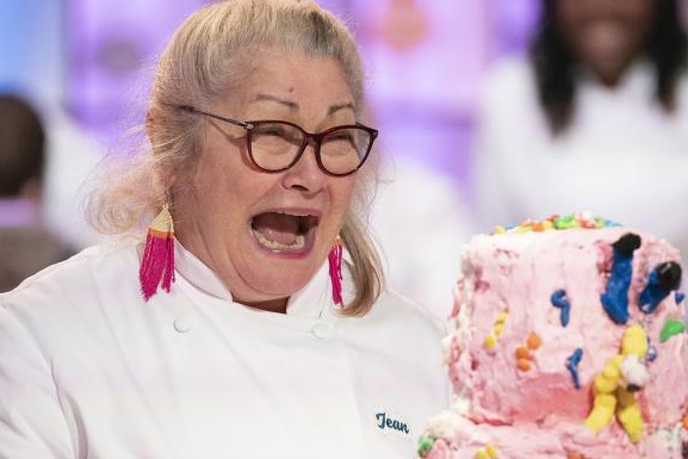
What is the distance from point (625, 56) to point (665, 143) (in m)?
0.28

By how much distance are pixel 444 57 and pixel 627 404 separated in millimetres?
9271

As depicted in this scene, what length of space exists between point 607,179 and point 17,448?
5.34 m

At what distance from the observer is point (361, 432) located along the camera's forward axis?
4.54 meters

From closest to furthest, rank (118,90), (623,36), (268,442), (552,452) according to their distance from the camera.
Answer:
1. (552,452)
2. (268,442)
3. (623,36)
4. (118,90)

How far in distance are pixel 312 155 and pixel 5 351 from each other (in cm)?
40

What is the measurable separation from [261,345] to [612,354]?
122 centimetres

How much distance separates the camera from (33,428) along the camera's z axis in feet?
14.0

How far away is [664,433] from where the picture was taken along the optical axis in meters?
3.39

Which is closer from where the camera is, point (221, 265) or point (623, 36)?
point (221, 265)

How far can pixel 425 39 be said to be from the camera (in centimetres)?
1259

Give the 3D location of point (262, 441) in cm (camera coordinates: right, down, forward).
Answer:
(-9, 24, 442)

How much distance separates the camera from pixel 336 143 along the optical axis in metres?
4.48

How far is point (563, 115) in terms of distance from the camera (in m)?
9.41

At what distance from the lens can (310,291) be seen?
470cm

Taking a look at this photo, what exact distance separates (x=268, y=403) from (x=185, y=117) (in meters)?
0.35

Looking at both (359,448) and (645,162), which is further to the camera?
(645,162)

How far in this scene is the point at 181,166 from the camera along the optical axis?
459 centimetres

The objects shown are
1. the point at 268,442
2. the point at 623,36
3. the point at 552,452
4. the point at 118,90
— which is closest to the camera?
the point at 552,452

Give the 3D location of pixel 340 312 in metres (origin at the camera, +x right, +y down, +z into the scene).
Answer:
(0.00, 0.10, 4.75)

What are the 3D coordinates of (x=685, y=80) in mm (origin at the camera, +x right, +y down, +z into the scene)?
(810, -354, 9379)

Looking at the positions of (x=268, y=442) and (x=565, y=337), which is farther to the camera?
(x=268, y=442)

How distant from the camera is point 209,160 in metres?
4.50
